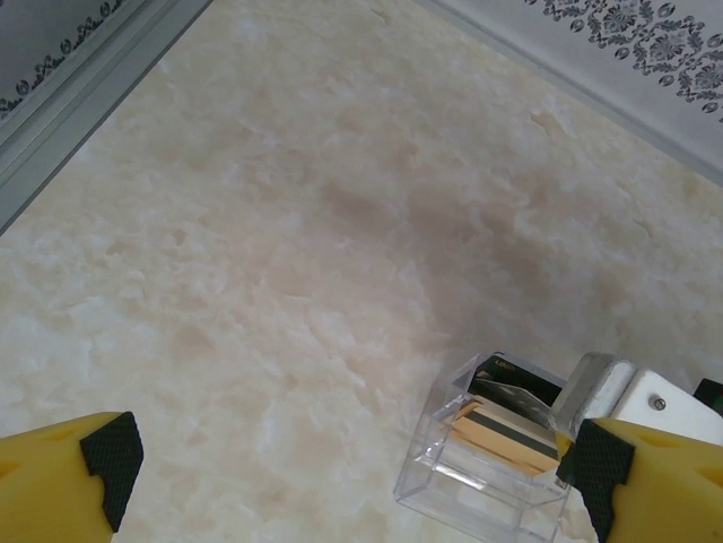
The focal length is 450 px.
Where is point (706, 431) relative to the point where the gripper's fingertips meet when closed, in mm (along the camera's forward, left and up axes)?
(84, -142, -29)

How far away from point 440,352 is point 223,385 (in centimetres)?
18.0

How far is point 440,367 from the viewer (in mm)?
379

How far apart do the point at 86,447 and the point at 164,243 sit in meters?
0.304

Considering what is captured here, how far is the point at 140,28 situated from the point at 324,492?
0.444 m

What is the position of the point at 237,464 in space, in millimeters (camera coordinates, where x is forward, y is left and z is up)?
(321, 84, -137)

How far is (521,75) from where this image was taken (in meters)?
0.504

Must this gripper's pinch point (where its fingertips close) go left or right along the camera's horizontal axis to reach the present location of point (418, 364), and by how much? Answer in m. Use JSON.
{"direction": "right", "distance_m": 0.053}

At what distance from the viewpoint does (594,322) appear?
1.405 feet

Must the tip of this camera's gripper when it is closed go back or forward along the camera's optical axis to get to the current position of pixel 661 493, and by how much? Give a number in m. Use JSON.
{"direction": "back", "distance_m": 0.025}

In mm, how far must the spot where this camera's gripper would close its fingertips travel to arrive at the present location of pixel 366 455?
271

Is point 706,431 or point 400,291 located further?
point 400,291

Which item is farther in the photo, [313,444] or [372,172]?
[372,172]

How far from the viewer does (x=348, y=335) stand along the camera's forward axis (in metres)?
0.369

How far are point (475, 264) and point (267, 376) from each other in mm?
214

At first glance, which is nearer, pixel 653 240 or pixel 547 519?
pixel 547 519

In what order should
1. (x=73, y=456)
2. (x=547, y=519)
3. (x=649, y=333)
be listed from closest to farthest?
1. (x=73, y=456)
2. (x=547, y=519)
3. (x=649, y=333)

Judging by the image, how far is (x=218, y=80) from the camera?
0.412 meters

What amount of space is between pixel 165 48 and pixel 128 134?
0.104m

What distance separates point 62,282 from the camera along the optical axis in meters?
0.330

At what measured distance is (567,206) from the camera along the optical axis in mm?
463

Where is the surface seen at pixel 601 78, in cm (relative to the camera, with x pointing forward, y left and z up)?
(51.8, -29.2, 23.1)

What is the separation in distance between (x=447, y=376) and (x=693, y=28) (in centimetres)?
42.7

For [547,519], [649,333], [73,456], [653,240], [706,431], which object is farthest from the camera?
[653,240]

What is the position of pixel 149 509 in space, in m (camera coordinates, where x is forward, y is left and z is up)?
(0.300, 0.139, -0.159)

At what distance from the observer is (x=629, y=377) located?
0.181 meters

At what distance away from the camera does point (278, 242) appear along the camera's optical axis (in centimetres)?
37.8
